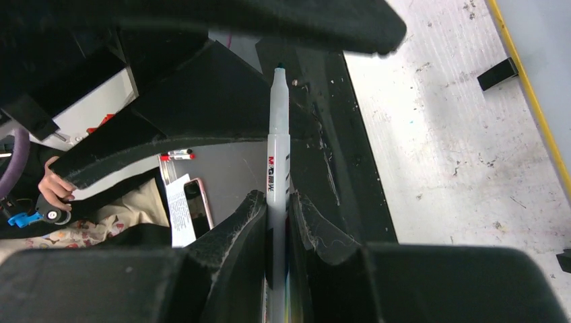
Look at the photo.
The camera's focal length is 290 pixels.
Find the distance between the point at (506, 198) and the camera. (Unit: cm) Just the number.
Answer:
24.8
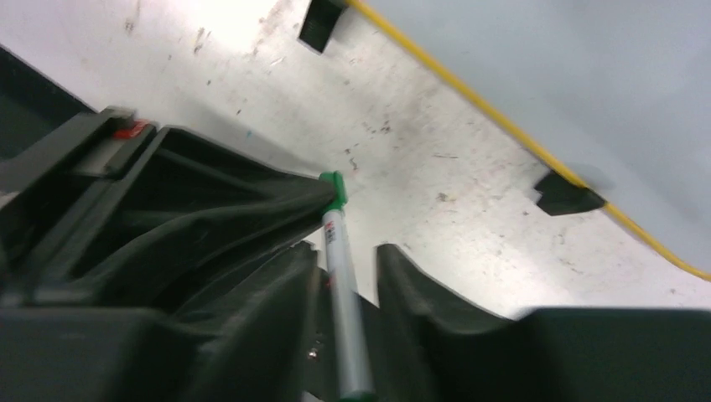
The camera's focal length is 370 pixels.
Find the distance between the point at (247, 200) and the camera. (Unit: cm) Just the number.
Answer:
15.4
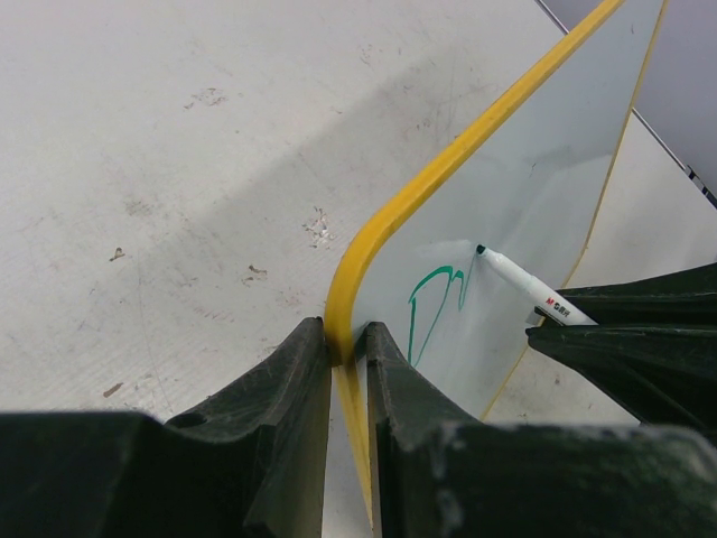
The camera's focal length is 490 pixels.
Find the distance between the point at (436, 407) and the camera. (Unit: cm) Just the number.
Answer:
8.2
